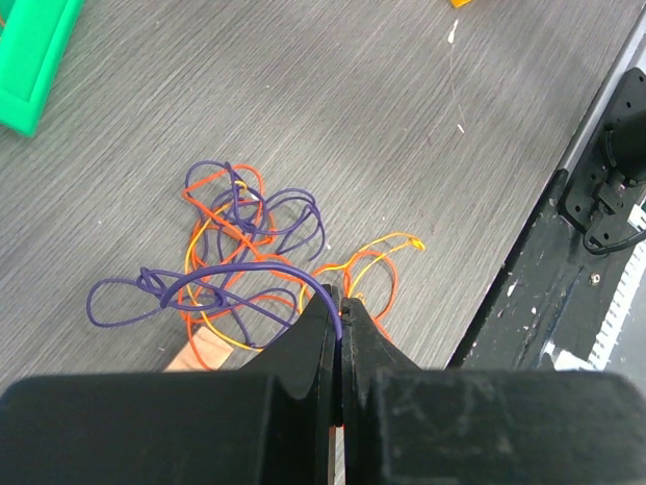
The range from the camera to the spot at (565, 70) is 17 inches.
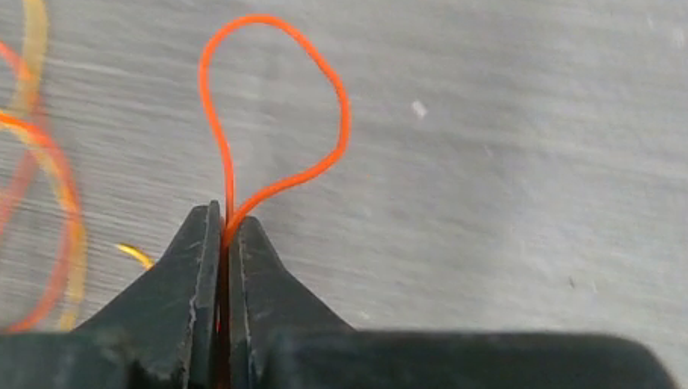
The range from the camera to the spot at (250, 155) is 9 inches.
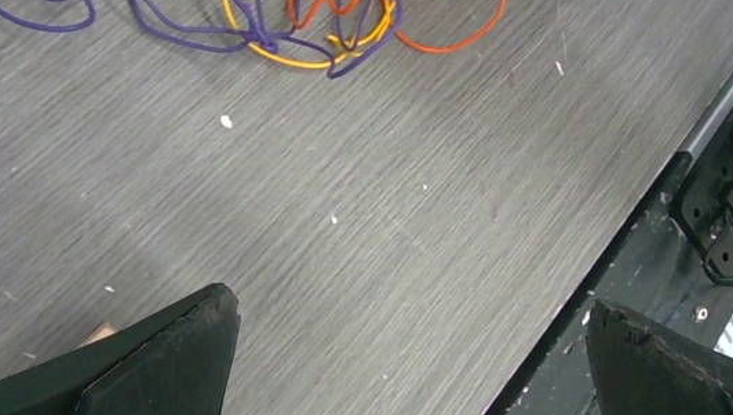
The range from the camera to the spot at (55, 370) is 4 inches.
